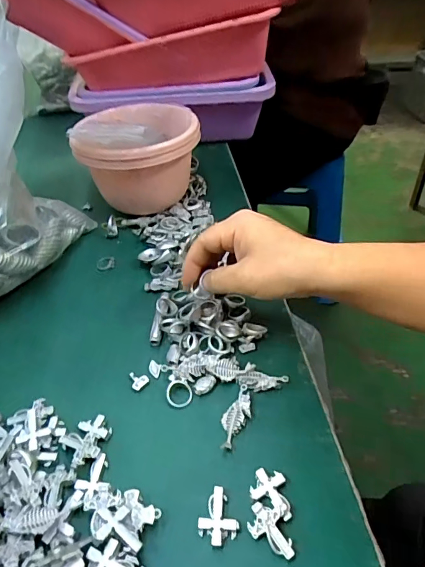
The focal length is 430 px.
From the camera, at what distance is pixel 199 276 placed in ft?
1.201

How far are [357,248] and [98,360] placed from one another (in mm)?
240

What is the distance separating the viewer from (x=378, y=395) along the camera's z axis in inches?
45.54

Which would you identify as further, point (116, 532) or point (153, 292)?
point (153, 292)

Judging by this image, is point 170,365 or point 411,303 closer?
point 411,303

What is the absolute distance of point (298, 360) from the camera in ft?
1.241

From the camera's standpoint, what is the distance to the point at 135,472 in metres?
0.309

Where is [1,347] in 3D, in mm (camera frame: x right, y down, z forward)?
(-197, 59, 398)

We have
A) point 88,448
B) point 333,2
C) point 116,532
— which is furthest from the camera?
point 333,2

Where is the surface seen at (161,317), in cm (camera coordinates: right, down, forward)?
(-4.8, 3.2, 40.2)

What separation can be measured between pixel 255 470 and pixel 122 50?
1.757 ft

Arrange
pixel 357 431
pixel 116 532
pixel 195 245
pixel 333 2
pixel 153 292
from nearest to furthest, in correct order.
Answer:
pixel 116 532 → pixel 195 245 → pixel 153 292 → pixel 333 2 → pixel 357 431

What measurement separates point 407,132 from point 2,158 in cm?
217.1

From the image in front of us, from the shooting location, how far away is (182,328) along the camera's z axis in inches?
15.55

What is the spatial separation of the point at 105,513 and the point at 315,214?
1535mm

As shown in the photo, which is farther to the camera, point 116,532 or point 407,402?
point 407,402

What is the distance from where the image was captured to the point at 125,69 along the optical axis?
1.923ft

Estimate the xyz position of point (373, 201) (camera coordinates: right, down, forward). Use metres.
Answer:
(0.669, -0.342, 1.771)

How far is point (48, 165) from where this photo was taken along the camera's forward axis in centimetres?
66.6

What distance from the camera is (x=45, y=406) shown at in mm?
347

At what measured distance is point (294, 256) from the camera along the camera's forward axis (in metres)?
0.311

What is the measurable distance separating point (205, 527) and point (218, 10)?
1.982 ft

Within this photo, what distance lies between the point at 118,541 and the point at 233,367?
15.2cm
